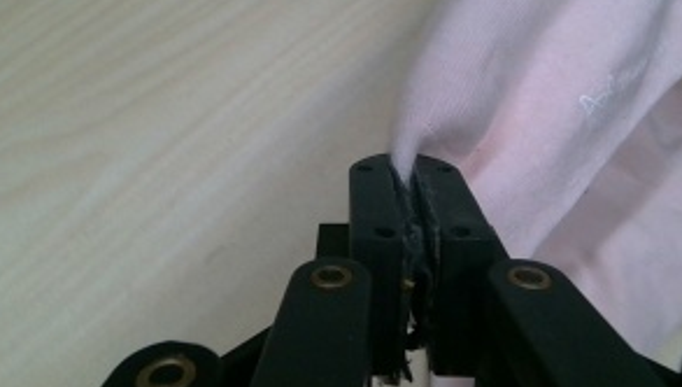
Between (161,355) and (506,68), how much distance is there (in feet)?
0.271

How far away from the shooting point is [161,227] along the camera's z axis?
190 millimetres

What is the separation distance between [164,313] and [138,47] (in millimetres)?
111

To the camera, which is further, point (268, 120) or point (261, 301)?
point (268, 120)

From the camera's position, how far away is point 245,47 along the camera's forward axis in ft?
0.704

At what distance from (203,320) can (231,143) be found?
0.068 m

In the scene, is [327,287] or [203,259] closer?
[327,287]

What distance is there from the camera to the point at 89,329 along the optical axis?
0.584 feet

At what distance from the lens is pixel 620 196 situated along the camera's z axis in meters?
0.193

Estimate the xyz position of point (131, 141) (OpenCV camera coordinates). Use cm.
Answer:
(-8.2, -2.1, 20.0)

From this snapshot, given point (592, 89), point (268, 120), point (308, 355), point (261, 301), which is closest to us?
point (308, 355)

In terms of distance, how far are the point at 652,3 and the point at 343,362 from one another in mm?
100

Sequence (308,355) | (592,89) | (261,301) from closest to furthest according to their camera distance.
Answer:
(308,355) → (592,89) → (261,301)

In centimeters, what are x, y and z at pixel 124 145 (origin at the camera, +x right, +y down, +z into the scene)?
(-8.5, -1.9, 19.9)

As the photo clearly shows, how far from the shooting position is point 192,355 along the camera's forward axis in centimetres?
6.3

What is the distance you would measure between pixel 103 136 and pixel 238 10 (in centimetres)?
7.8

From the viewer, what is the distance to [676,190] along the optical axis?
19.4 centimetres

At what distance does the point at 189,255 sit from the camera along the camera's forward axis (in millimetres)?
187

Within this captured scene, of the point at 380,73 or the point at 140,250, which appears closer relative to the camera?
the point at 140,250

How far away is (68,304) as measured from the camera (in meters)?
0.181

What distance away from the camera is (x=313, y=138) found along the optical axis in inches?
7.96

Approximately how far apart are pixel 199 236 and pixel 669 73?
0.516ft

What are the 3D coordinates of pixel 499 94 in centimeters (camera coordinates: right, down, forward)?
(3.3, -2.1, 10.4)
